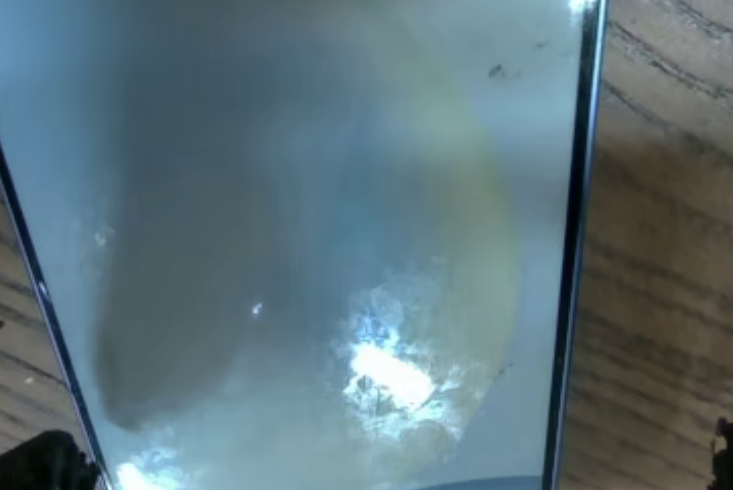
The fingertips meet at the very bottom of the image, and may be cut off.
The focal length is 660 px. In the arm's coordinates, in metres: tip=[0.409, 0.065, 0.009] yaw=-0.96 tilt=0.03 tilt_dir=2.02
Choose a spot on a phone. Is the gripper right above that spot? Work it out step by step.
Phone: pixel (279, 47)
Spot straight below the gripper: (402, 417)
Error right in the picture ~ -0.015 m
Error up in the picture ~ 0.057 m
Picture right, in the arm's axes = (cos(yaw), sin(yaw)) = (cos(-0.96), sin(-0.96)) = (0.574, -0.819)
Picture up, in the arm's axes = (-sin(yaw), cos(yaw)) = (0.819, 0.574)
Move = error right * picture right + error up * picture up = -0.015 * (0.574, -0.819) + 0.057 * (0.819, 0.574) = (0.038, 0.045) m
Target = tip + move = (0.409, 0.065) + (0.038, 0.045) = (0.447, 0.110) m
Length of the move = sqrt(0.038**2 + 0.045**2) = 0.059 m
Lined up (within 0.02 m)? 0.059 >= 0.02, so no
